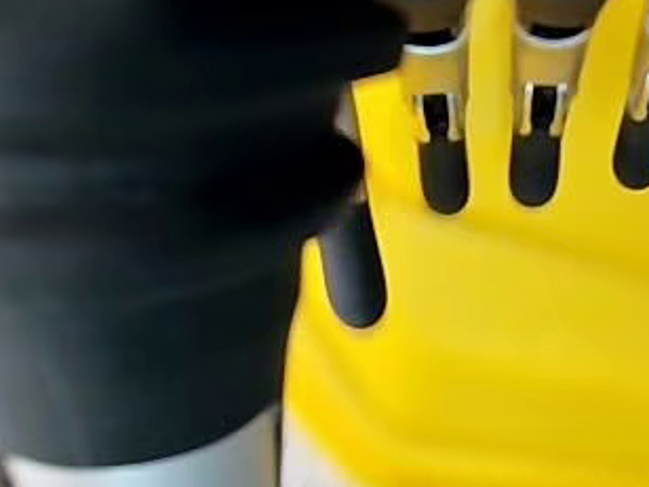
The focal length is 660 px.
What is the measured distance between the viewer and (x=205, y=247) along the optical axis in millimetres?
54

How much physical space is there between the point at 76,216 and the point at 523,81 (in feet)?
0.37

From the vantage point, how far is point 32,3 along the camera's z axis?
0.04 metres

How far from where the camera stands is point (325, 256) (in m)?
0.14

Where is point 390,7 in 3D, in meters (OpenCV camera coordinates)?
(0.007, -0.022, 0.067)

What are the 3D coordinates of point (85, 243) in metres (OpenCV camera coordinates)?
(-0.017, 0.000, 0.051)

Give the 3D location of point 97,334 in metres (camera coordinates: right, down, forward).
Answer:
(-0.017, 0.007, 0.054)

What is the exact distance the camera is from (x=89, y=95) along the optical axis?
0.05 m

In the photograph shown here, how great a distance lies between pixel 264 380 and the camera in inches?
2.52

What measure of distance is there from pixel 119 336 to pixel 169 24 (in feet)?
0.08

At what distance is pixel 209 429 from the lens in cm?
6.2

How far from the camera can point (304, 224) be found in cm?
5.9

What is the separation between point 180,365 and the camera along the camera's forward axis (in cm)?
5.7

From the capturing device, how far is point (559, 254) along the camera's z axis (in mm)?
195

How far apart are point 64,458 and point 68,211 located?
0.96 inches
